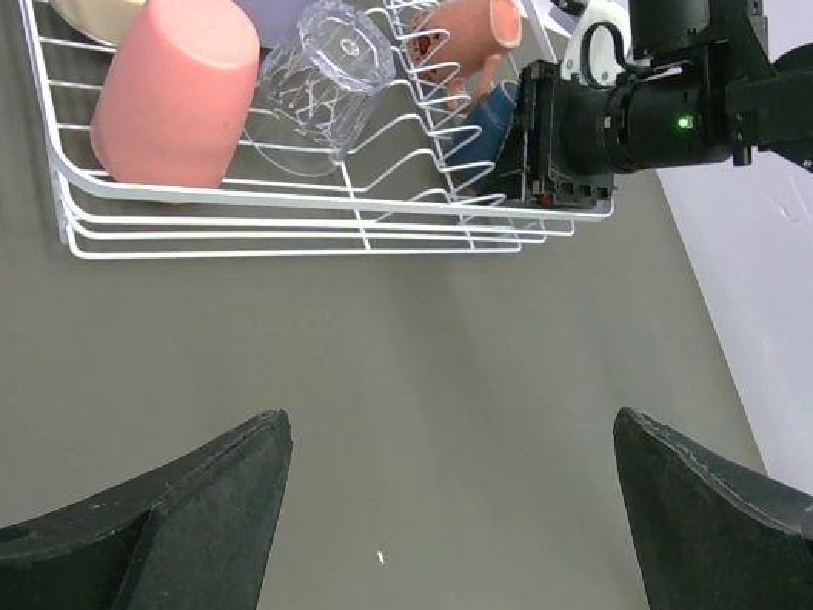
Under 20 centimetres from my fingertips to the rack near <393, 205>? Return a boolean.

false

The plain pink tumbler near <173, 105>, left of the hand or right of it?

left

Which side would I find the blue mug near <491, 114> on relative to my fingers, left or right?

right

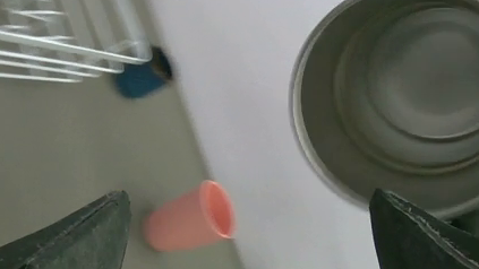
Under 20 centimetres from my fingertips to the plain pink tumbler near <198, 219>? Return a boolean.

false

